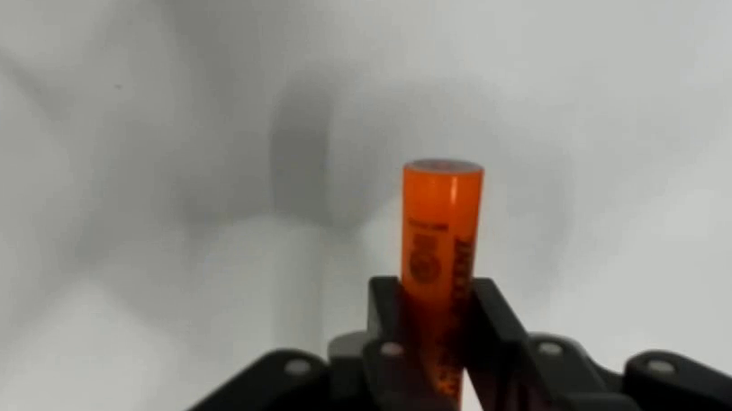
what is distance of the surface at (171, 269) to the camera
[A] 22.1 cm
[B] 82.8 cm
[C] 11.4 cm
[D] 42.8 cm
[A]
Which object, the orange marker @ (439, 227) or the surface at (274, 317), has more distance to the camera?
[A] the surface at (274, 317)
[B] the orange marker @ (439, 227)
[A]
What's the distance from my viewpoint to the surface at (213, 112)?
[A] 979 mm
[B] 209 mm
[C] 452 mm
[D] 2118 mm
[B]
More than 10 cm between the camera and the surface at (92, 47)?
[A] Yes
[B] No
[A]
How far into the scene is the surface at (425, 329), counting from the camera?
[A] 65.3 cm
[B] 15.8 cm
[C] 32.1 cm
[B]
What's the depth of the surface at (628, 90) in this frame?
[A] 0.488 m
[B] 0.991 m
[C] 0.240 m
[C]
